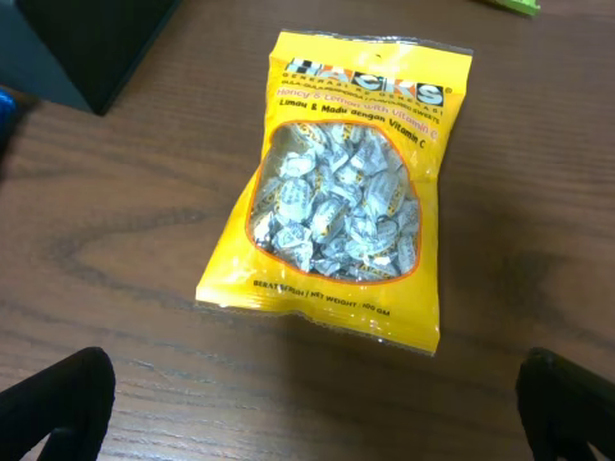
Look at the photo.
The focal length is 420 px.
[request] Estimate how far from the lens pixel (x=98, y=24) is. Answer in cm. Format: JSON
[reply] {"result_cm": 21.3}
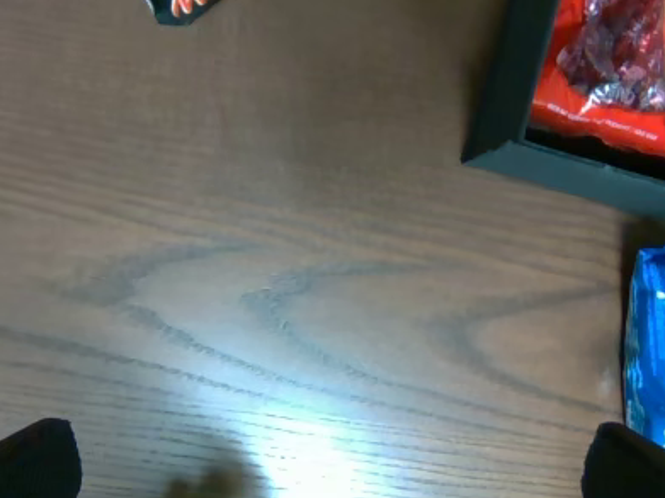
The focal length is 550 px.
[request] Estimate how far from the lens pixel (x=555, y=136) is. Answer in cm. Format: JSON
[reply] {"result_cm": 29.8}
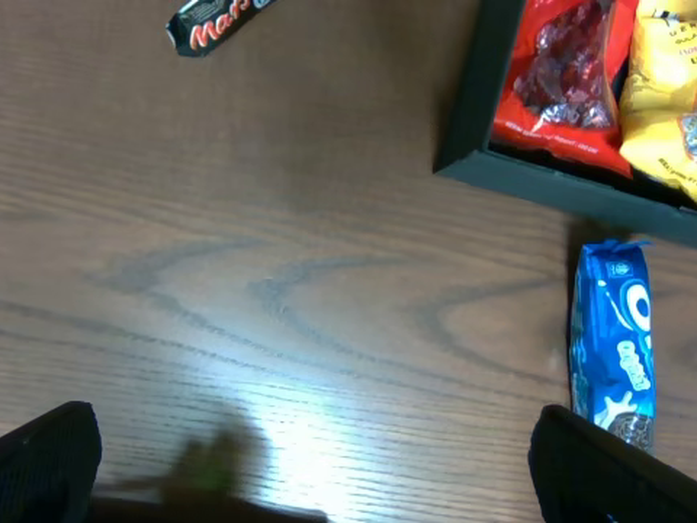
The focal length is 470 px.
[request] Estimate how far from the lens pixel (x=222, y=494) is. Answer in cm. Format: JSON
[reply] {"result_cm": 32.6}
